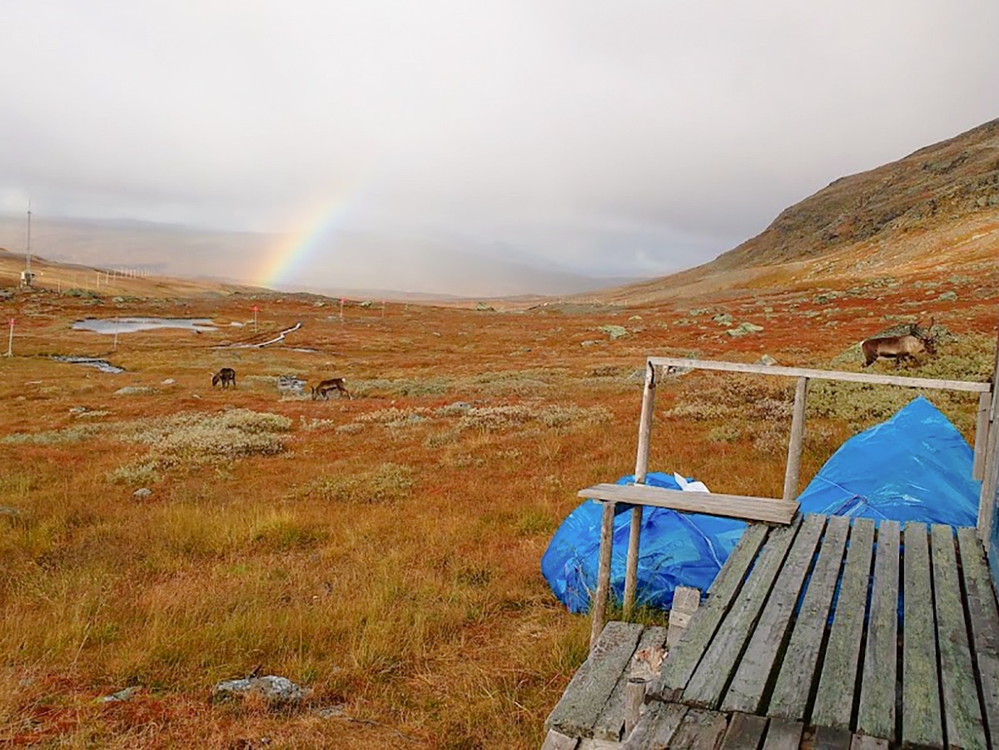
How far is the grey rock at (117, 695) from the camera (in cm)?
454.7
